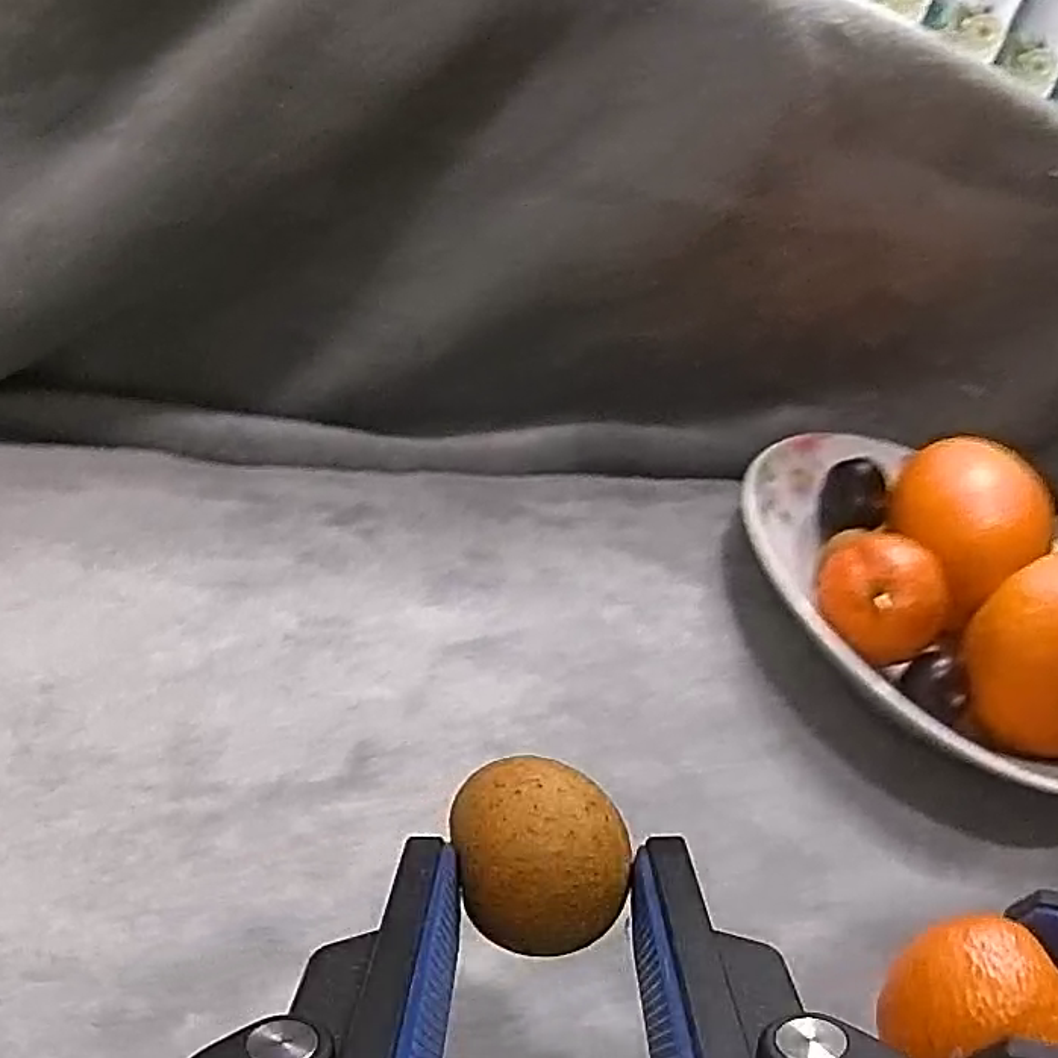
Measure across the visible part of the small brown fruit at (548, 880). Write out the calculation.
Actual size ≈ 2.8 cm
Edge pixels: (521, 755), (564, 955)
Size in the image = sqrt((564 - 521)^2 + (955 - 755)^2) = 205 px
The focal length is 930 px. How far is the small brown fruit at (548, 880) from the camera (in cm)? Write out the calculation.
Depth = focal length * actual size / size in the image = 930 * 2.8 / 205 = 12.7 cm
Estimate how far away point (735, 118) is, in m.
0.258
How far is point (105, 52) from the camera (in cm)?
18.8
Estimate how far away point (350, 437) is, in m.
0.304
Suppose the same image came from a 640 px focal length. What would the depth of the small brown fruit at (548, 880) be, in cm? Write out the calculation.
Depth = focal length * actual size / size in the image = 640 * 2.8 / 205 = 8.7 cm
